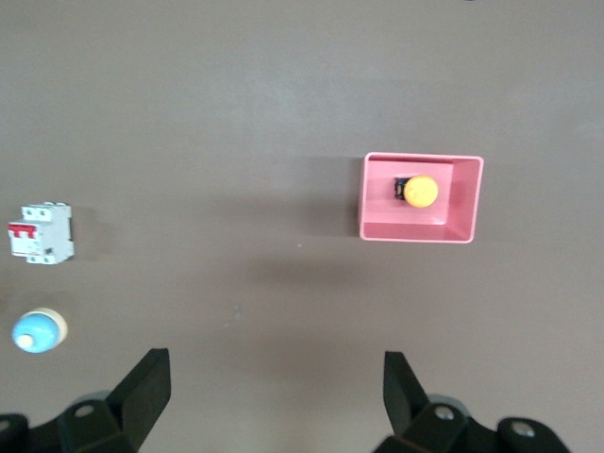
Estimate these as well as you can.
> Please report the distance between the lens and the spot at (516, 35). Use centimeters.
47.6 centimeters
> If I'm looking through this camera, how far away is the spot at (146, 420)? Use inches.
5.0 inches
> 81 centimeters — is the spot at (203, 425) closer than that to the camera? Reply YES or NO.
YES
